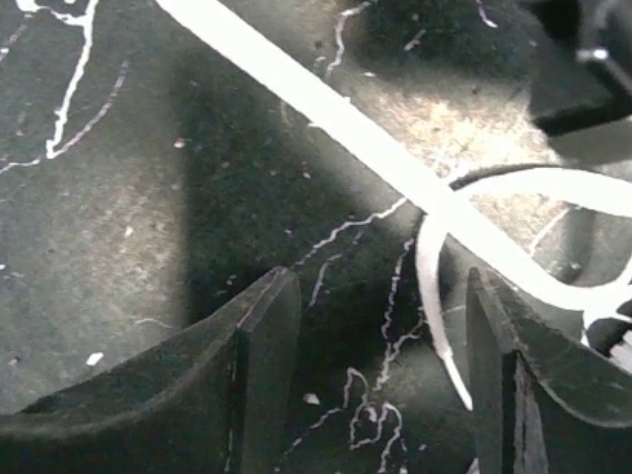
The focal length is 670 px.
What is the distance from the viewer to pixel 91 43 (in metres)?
0.145

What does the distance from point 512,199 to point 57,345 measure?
10.9cm

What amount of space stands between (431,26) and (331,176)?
41 millimetres

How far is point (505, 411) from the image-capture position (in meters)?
0.090

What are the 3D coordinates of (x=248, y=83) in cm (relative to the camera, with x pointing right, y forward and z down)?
(-1.4, 14.8, -3.4)

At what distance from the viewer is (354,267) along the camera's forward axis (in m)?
0.158

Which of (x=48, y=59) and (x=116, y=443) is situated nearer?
(x=116, y=443)

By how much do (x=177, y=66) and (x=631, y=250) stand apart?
0.117 meters

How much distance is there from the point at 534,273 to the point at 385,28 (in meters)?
0.069

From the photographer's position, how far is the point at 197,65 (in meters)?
0.147

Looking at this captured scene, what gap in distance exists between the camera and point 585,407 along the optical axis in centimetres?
6.8

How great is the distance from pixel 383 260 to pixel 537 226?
39mm

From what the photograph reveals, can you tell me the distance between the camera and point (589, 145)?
2.32 inches

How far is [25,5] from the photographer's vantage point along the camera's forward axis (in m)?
0.143

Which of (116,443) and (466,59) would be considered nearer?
(116,443)

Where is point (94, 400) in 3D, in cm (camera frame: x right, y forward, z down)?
(-2.4, 8.0, 1.8)

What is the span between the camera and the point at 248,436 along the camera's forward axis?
10.3cm

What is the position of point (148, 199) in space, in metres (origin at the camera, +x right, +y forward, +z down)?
(-0.036, 0.153, -0.009)

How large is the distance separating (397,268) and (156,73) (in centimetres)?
6.9

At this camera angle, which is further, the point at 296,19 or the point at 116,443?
the point at 296,19

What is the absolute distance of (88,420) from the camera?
6.8 cm
